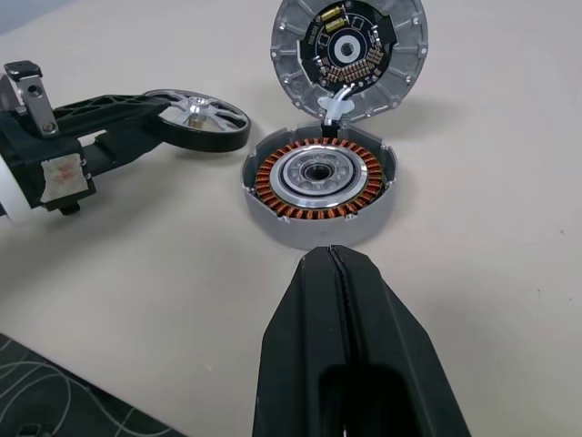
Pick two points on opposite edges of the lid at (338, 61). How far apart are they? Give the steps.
Real span ≈ 9.0 cm
Endpoints: (273, 61), (423, 61)
Apparent span = 423 - 273 = 150 px
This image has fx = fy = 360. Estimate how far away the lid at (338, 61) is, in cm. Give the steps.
Depth = focal length * real span / apparent span = 360 * 9.0 / 150 = 21.6 cm
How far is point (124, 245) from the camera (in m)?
0.224
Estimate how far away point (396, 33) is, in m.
0.205
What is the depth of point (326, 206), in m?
0.198
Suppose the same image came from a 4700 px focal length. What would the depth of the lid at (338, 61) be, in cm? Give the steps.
Depth = focal length * real span / apparent span = 4700 * 9.0 / 150 = 282.0 cm
